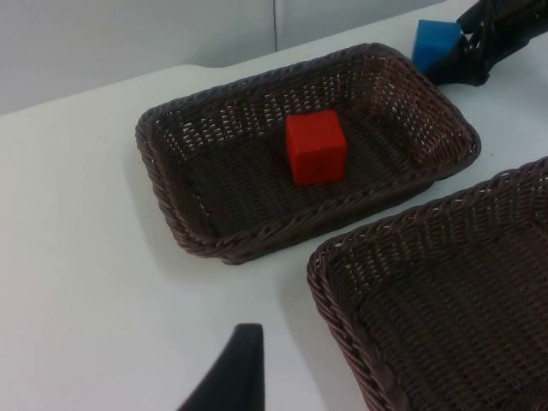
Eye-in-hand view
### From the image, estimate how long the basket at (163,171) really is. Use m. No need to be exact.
0.29

